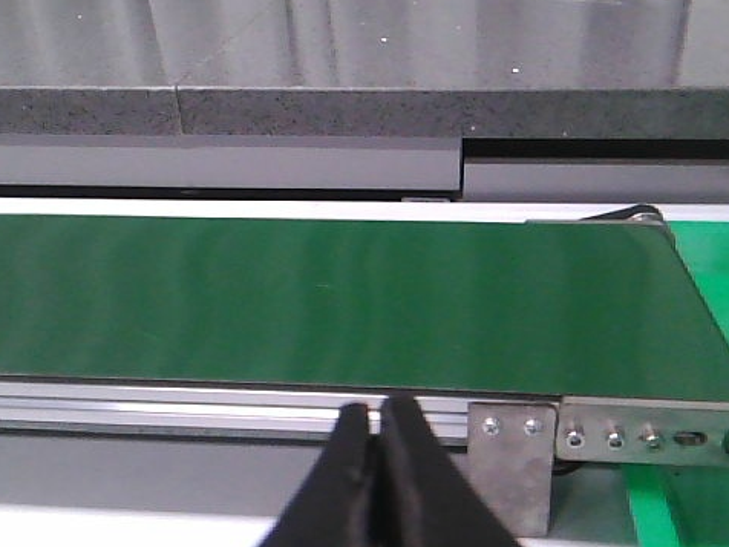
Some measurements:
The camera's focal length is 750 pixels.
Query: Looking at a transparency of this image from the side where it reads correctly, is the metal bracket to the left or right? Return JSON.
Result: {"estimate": "right"}
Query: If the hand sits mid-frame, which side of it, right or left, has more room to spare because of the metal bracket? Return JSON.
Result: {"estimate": "left"}
